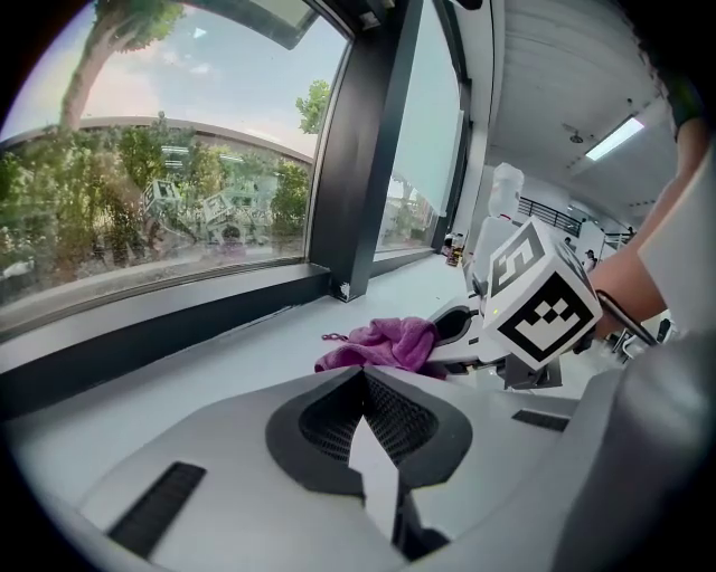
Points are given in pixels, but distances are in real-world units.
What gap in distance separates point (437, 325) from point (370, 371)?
13.9 centimetres

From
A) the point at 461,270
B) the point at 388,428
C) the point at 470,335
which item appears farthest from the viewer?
the point at 461,270

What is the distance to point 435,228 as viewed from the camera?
1.58m

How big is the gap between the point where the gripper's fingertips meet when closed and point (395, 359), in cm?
7.5

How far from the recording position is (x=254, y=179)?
0.22 m

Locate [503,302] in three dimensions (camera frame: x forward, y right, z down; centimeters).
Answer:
(9.1, 9.4, 1.1)

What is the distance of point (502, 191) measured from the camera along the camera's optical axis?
40.15 inches

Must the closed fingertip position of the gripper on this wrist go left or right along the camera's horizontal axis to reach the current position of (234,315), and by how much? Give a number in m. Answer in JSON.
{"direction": "left", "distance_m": 0.165}

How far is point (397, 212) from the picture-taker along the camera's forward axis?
725 millimetres

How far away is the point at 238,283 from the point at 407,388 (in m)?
0.24

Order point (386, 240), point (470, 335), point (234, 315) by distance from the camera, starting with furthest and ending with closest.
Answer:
point (386, 240)
point (234, 315)
point (470, 335)

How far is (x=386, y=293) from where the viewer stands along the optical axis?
1.352 feet

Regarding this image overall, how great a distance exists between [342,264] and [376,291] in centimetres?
14.0

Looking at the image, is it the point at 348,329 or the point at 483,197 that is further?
the point at 483,197

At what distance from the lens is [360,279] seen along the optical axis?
0.33 meters

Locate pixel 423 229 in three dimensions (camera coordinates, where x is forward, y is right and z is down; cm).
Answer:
(118.7, 47.3, -42.0)

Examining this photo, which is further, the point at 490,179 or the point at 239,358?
the point at 490,179

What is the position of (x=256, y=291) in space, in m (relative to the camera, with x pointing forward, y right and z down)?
(0.201, -0.135, 0.007)

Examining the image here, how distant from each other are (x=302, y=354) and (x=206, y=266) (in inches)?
7.77

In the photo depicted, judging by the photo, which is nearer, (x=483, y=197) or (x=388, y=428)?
(x=388, y=428)

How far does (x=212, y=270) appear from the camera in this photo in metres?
0.21

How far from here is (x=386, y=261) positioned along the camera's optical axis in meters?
0.56

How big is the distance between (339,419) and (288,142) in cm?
37.4

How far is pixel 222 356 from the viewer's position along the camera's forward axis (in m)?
0.15

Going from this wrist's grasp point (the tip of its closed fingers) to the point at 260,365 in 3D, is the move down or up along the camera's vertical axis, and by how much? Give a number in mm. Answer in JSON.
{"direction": "down", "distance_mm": 33}

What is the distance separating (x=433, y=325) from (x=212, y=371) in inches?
9.70

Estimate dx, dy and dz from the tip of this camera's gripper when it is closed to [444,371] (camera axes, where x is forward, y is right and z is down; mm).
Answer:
(53, 85, 41)
